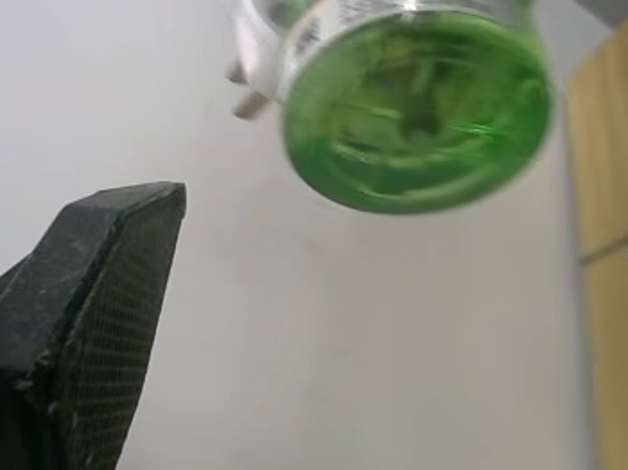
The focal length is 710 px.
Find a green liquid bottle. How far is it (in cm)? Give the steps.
Position in the image: (386, 20)
Edges: (286, 68), (544, 68)
Size in the image = 544 - 286 = 258 px
True size ≈ 4.1 cm
Depth = focal length × true size / size in the image = 710 × 4.1 / 258 = 11.3 cm
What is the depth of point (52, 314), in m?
0.07
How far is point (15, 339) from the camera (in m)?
0.06
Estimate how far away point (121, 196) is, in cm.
8.9
